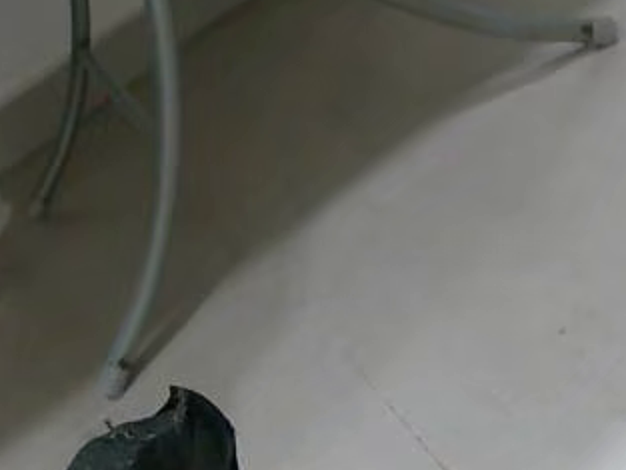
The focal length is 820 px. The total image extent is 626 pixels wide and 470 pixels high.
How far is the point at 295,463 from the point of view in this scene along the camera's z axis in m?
0.624

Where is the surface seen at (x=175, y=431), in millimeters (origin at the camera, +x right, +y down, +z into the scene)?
(-14, 20, 84)

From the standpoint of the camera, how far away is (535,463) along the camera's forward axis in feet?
1.721

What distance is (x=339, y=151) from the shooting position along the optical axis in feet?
2.996

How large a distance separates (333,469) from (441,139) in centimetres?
38.0

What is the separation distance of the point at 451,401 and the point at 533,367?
6.6 cm

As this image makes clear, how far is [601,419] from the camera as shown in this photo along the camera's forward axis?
1.720 ft

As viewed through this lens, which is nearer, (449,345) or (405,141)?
(449,345)

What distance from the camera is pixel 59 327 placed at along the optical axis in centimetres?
93.3

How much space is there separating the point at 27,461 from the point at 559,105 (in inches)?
23.99

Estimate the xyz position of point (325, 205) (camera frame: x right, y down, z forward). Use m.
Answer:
(0.012, -0.029, 0.853)

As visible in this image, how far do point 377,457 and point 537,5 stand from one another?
58.7 centimetres

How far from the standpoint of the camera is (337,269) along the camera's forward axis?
0.776m

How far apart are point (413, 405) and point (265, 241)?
0.303 meters

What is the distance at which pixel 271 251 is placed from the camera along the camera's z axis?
84.3 centimetres

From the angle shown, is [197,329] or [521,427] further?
[197,329]

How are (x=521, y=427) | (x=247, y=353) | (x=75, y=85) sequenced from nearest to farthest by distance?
(x=521, y=427) → (x=247, y=353) → (x=75, y=85)

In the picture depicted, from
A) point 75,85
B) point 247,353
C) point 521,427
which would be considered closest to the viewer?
point 521,427

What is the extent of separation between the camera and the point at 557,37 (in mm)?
808

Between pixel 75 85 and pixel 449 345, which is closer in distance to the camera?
pixel 449 345

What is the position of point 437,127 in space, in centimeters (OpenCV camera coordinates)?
(12.8, -11.1, 85.9)

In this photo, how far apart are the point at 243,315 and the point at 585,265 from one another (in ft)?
1.073

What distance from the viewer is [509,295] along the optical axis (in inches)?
25.49
